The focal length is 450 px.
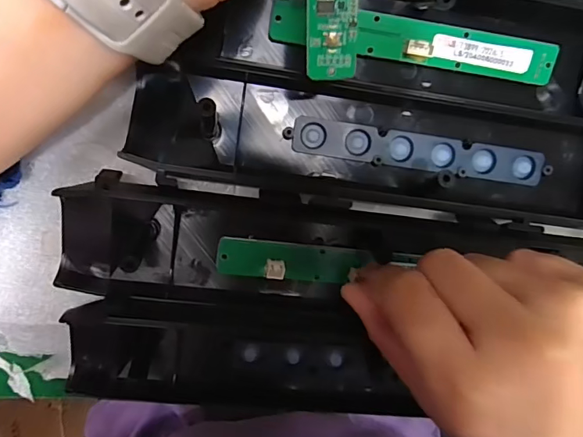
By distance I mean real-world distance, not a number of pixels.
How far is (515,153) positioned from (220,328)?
6.78 inches

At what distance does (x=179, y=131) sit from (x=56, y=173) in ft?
0.205

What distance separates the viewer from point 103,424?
0.402m

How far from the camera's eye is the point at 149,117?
0.199 m

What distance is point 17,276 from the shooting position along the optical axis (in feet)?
0.679

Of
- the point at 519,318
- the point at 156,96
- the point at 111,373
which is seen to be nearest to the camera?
the point at 519,318

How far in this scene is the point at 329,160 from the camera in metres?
0.216

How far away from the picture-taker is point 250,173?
0.214 metres

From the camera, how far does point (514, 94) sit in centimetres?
22.3

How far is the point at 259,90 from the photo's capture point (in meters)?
0.208

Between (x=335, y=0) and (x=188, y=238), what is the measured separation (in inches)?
4.83

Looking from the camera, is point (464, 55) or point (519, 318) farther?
point (464, 55)

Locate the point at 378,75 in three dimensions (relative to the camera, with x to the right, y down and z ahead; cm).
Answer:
(4.2, -6.9, 21.3)

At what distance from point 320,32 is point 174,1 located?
0.065 meters

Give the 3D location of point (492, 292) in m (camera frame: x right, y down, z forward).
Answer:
(0.068, 0.025, 0.155)

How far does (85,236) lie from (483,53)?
204 millimetres

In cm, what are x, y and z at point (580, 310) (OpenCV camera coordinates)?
(9.0, 2.8, 14.2)

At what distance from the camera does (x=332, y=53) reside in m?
0.166

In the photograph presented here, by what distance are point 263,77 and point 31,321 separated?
0.157m

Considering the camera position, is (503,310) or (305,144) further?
(305,144)

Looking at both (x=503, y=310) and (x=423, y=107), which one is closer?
(x=503, y=310)

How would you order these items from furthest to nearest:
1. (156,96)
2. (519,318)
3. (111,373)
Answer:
(111,373) → (156,96) → (519,318)

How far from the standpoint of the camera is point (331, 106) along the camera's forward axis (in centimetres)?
21.4
